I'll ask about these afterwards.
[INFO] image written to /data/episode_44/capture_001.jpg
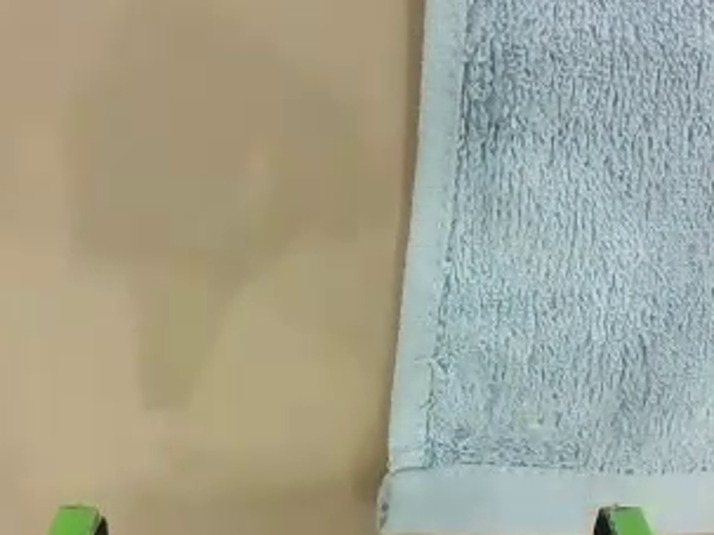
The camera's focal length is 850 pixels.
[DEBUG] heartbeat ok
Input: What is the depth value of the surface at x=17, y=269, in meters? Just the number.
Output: 0.151
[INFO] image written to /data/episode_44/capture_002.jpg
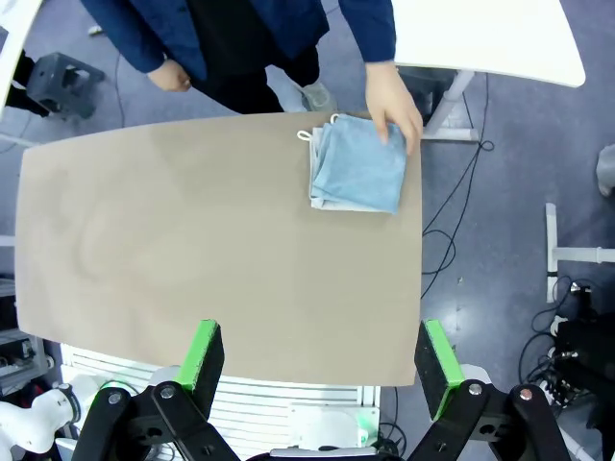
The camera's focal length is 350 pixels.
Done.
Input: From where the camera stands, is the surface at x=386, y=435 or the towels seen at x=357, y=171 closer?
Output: towels seen at x=357, y=171
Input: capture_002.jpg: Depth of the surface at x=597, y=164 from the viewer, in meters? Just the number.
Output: 1.468
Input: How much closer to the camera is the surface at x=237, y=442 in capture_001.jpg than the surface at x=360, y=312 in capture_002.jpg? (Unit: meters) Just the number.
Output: 0.547
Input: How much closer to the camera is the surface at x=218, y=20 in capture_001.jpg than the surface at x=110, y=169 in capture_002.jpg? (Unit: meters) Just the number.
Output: 0.657
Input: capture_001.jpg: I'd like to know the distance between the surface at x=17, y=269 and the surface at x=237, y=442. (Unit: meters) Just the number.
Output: 0.054
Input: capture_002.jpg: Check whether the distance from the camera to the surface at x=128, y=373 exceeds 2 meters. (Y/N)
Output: N
